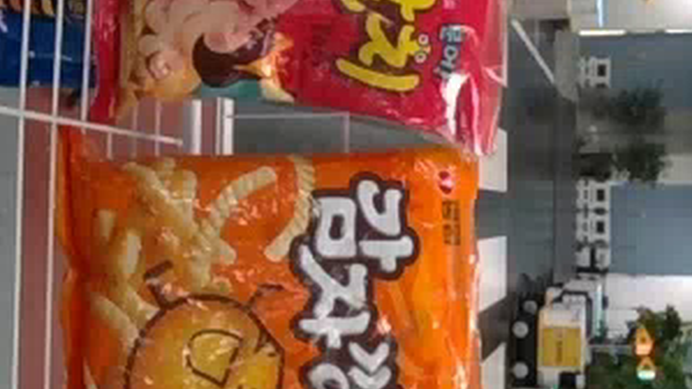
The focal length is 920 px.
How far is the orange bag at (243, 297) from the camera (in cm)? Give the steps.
Real span ≈ 20.6 cm
Endpoints: (65, 303), (475, 291)
Span in the image = √((475 - 65)² + (303 - 291)²) = 410 px
Distance from the camera = focal length × real span / span in the image = 920 × 20.6 / 410 = 46.2 cm
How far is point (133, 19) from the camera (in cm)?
43.8
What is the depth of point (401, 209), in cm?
47.5
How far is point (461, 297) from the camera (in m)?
0.49
